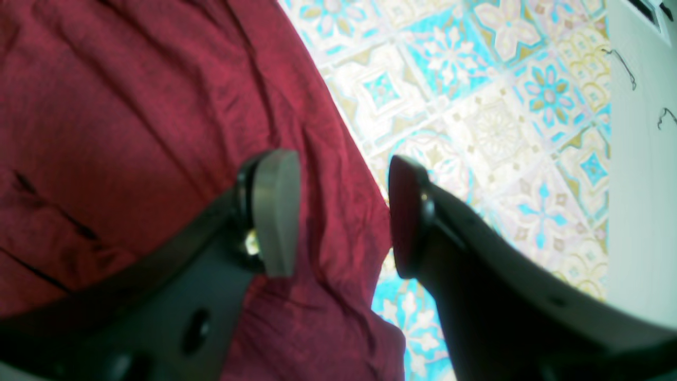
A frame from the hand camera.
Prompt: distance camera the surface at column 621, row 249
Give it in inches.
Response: 12

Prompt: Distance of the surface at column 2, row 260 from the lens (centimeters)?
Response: 16

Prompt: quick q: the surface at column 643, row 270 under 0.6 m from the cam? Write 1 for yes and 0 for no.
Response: 1

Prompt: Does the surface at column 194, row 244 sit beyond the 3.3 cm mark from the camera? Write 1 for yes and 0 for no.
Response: 1

